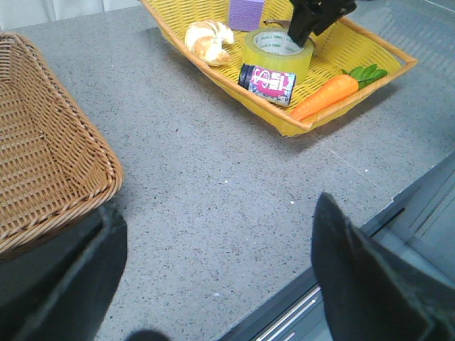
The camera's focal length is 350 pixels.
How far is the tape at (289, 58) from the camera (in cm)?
54.8
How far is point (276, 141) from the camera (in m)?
0.47
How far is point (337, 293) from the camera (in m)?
0.10
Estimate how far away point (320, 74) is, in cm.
59.3
